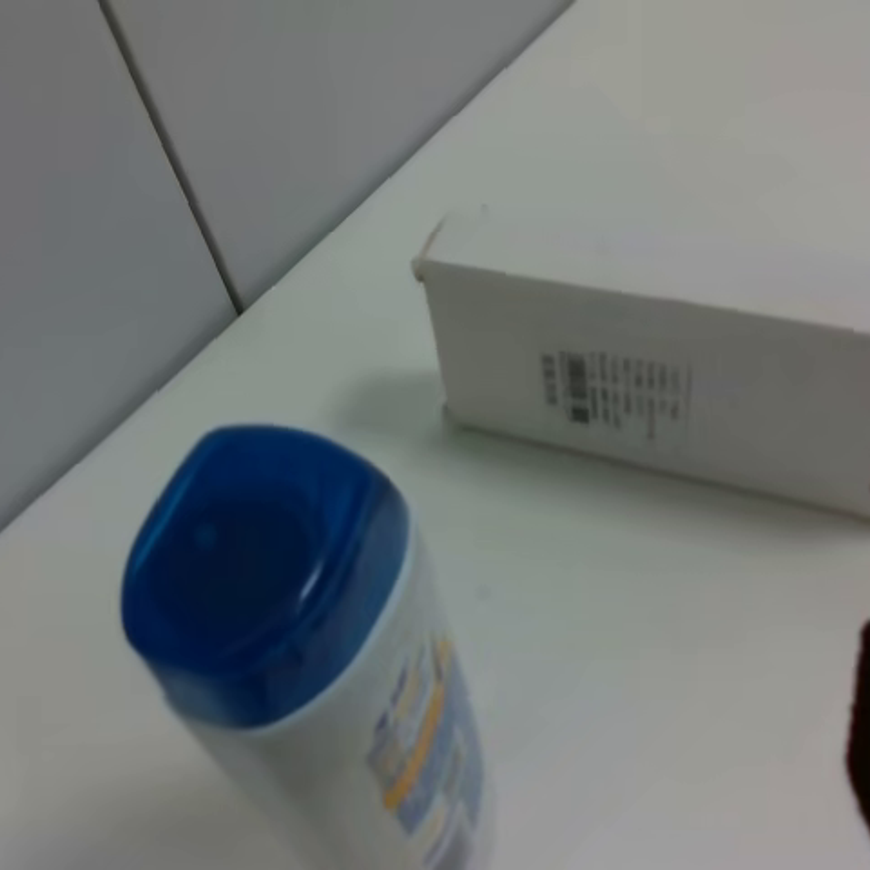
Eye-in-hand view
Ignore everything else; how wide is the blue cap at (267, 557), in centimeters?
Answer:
3.8 centimeters
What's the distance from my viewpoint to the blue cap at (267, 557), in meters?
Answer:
0.164 meters
